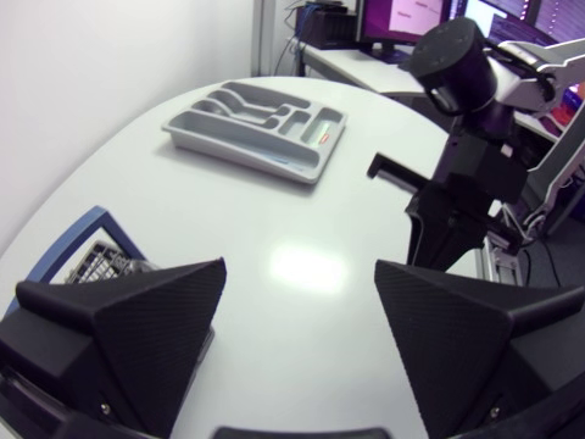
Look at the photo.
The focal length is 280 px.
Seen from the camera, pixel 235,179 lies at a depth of 51.4 cm.
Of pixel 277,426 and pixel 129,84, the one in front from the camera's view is pixel 277,426.
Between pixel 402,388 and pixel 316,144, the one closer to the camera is pixel 402,388.
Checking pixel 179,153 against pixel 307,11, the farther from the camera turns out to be pixel 307,11.
